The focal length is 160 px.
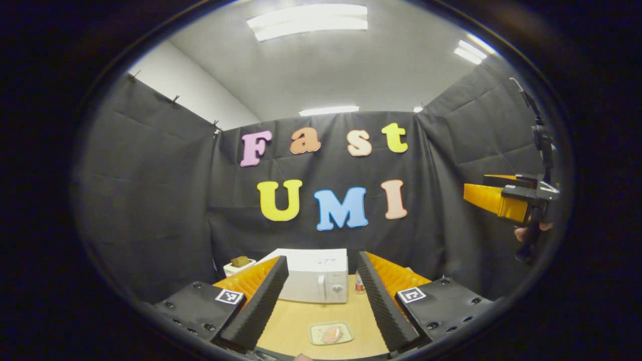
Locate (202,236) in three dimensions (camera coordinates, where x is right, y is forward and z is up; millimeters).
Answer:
(-1011, 1002, -514)

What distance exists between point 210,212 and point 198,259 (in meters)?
0.498

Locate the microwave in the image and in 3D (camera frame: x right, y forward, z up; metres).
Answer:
(312, 276), at (-0.043, 0.607, -0.476)

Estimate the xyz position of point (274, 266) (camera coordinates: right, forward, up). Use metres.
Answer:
(-0.041, 0.116, -0.082)

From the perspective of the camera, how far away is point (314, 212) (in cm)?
116.8

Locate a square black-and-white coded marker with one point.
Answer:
(229, 296)

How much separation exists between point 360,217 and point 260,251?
2.829ft

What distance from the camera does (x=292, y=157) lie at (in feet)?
4.169

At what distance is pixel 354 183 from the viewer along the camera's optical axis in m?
1.184

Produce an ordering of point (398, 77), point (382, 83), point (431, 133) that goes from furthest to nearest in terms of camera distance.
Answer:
point (382, 83)
point (398, 77)
point (431, 133)

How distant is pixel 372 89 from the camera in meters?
2.281

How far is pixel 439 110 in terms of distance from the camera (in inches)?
37.76

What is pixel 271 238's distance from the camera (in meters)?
1.142

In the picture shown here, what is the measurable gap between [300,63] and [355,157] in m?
2.016

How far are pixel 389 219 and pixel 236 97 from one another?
3.447 metres

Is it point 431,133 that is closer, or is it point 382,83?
point 431,133

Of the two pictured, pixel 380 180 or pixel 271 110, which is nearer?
pixel 380 180

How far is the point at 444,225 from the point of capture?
2.868 feet

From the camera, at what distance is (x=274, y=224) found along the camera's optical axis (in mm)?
1160
